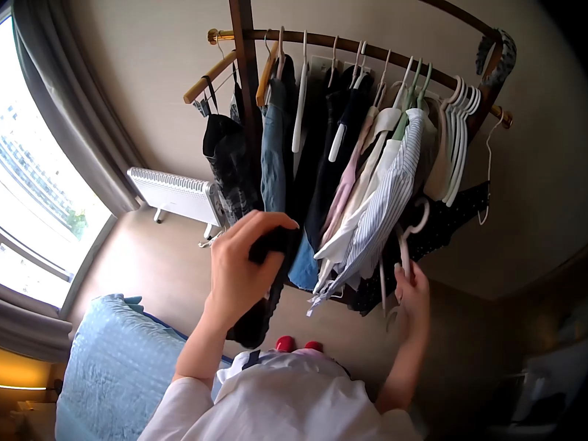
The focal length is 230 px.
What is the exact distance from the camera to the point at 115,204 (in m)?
1.47

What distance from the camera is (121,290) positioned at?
1.31 meters

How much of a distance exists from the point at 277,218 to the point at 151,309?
1617mm

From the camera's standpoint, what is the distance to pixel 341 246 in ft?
1.92

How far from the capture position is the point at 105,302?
77.5cm

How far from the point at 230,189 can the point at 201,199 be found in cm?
63.4

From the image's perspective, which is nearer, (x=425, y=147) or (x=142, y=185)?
(x=425, y=147)

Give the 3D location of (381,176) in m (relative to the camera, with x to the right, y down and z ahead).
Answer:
(0.165, -0.081, 0.399)

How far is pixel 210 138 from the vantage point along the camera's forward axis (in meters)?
0.57

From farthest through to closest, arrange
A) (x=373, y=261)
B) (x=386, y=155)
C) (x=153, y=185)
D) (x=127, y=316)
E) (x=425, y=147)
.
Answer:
1. (x=153, y=185)
2. (x=127, y=316)
3. (x=373, y=261)
4. (x=425, y=147)
5. (x=386, y=155)

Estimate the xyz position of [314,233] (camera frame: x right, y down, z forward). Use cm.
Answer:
(5.6, 3.4, 62.5)

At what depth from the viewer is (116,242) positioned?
149.0cm

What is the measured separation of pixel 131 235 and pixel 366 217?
1.86m

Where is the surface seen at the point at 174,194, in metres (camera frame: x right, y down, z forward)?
(-0.799, -0.177, 1.366)

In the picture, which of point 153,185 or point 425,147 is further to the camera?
point 153,185

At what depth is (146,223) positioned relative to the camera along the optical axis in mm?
1619

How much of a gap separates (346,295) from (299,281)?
47.2 cm

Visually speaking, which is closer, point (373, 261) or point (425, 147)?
point (425, 147)

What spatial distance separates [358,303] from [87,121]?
2.04 metres

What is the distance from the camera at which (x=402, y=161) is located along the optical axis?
0.33 metres

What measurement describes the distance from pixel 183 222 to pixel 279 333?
43.67 inches

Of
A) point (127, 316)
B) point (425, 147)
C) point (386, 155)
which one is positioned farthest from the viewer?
point (127, 316)

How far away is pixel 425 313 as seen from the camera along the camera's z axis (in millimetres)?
318
